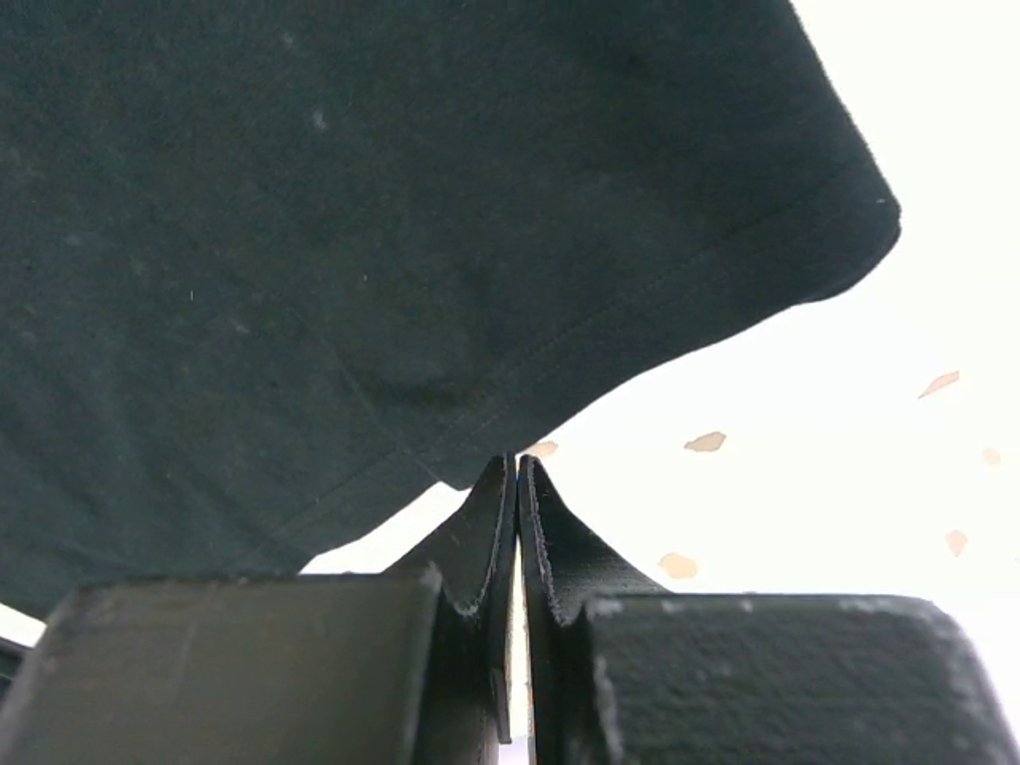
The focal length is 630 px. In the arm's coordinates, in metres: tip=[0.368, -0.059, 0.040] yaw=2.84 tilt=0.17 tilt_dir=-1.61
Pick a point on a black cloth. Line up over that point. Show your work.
Black cloth: pixel (335, 247)
Where the gripper would land: (522, 397)
Offset right in the picture ≈ -0.043 m
Offset up in the picture ≈ 0.041 m
Picture right, in the arm's axes = (cos(yaw), sin(yaw)) = (cos(2.84), sin(2.84)) = (-0.955, 0.297)
Picture up, in the arm's axes = (-sin(yaw), cos(yaw)) = (-0.297, -0.955)
Move = offset right * picture right + offset up * picture up = -0.043 * (-0.955, 0.297) + 0.041 * (-0.297, -0.955) = (0.029, -0.052) m
Goal = tip + move = (0.368, -0.059) + (0.029, -0.052) = (0.397, -0.111) m
Length of the move = sqrt(0.029^2 + (-0.052)^2) = 0.060 m
Lined up before the move (within 0.02 m)? 0.060 >= 0.02, so no
